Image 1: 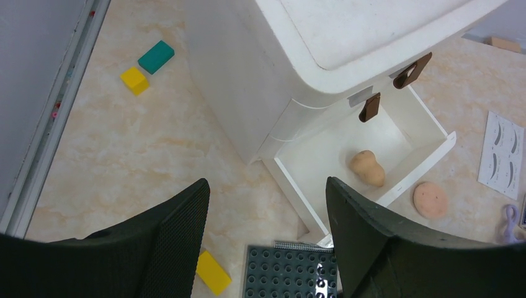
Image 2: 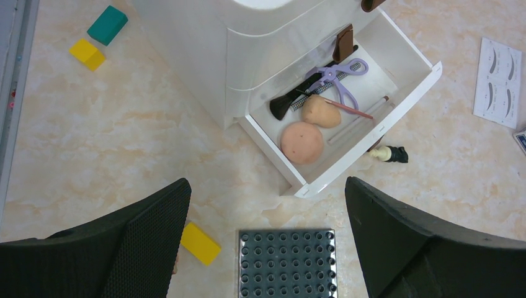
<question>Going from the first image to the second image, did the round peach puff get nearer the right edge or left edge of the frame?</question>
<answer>left edge</answer>
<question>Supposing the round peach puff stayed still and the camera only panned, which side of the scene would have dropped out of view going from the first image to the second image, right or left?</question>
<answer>left</answer>
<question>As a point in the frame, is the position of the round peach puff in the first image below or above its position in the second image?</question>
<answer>below</answer>
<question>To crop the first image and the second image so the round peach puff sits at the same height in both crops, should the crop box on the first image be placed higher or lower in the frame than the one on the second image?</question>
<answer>lower</answer>
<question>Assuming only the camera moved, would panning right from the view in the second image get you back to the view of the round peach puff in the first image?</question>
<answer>no</answer>
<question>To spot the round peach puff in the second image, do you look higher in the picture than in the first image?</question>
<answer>yes</answer>
